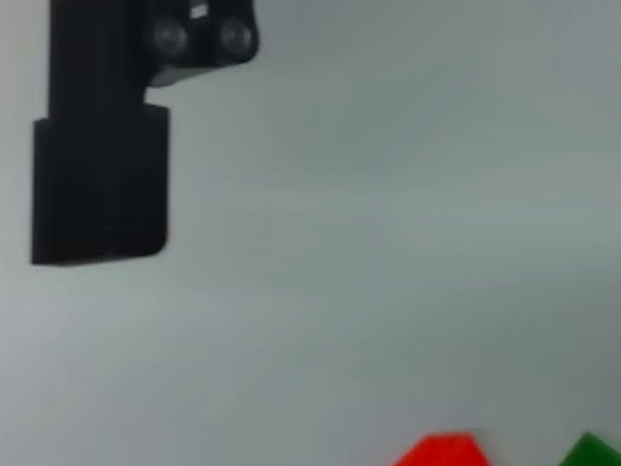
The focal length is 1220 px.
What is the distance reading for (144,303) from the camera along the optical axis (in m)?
0.25

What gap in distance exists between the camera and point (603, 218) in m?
0.26

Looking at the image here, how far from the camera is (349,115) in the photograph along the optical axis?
0.921 feet

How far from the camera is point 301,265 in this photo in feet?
0.83

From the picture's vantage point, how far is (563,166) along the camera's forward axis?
10.70 inches

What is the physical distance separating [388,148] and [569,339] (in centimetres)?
6.2

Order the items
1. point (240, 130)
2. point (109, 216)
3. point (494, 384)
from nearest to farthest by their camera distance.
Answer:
point (109, 216), point (494, 384), point (240, 130)

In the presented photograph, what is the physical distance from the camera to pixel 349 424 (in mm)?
231

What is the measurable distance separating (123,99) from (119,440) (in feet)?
0.31

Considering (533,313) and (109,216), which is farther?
(533,313)

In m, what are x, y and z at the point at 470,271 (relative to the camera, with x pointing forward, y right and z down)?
(0.254, 0.033, 0.008)

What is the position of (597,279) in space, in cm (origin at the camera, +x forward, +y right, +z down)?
(25.3, 6.0, 1.0)

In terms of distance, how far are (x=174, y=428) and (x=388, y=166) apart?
3.10 inches

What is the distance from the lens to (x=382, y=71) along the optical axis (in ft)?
0.95

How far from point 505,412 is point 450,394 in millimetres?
11

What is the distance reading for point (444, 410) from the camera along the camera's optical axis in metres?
0.23

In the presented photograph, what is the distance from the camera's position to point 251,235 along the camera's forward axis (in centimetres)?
25.9

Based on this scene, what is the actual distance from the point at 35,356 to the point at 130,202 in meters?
0.10

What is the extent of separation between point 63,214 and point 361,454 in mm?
92

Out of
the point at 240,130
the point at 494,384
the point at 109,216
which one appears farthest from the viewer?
the point at 240,130

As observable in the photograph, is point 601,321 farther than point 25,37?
No

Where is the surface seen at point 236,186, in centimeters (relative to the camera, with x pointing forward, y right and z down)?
(26.7, -1.6, -1.0)

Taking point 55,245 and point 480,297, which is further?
point 480,297
